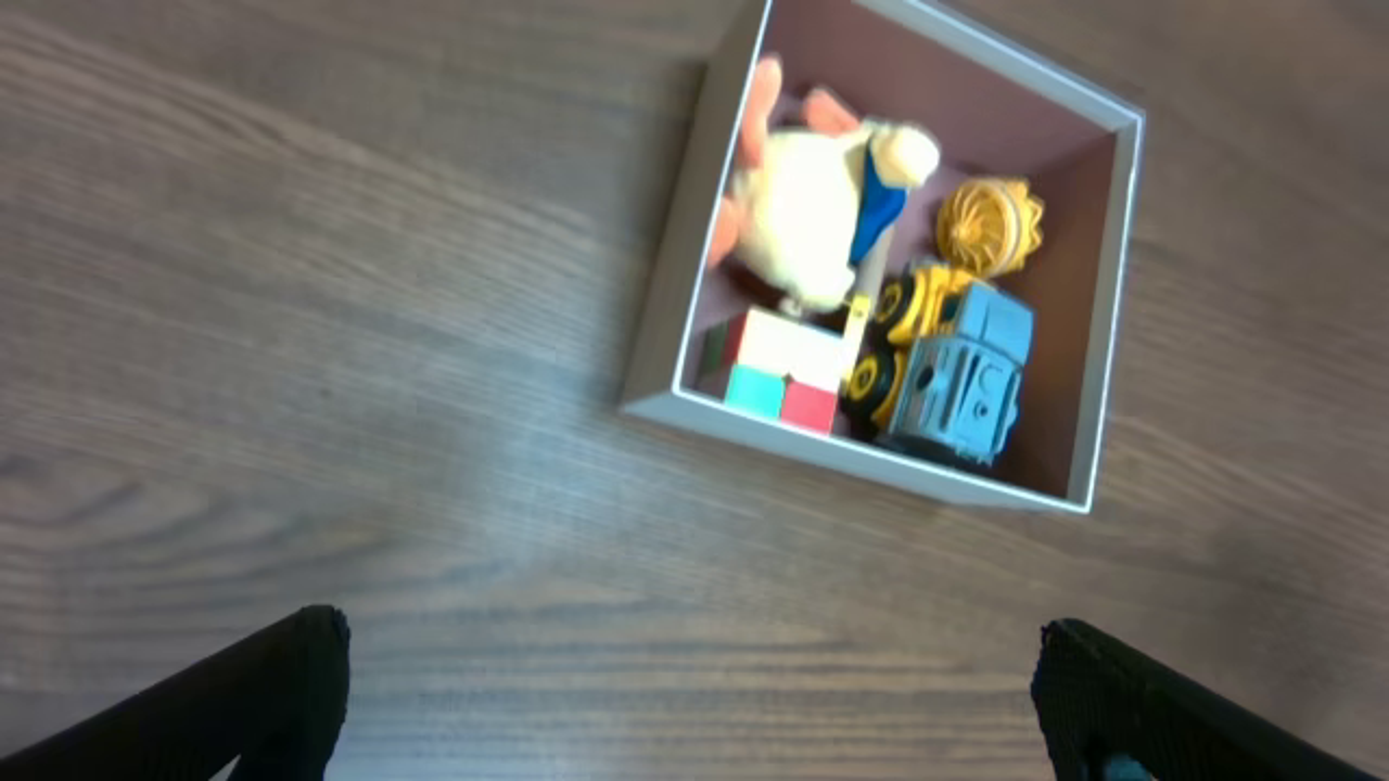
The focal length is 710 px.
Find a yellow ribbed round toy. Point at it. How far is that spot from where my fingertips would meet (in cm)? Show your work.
Where the fingertips would meet: at (690, 642), depth: about 9.5 cm
Yellow ribbed round toy: at (990, 213), depth: about 35.4 cm
Ahead = object depth - fingertip depth = 35.4 - 9.5 = 25.9 cm
Right of the fingertips: about 14.9 cm
Down from the fingertips: about -12.4 cm
Straight-line distance = sqrt(ahead^2 + right^2 + down^2) = sqrt(25.9^2 + 14.9^2 + (-12.4)^2) = 32.4 cm
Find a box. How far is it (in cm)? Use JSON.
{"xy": [908, 61], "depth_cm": 32.3}
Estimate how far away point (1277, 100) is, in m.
0.498
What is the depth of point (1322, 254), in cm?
49.8
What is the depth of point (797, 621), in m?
0.348
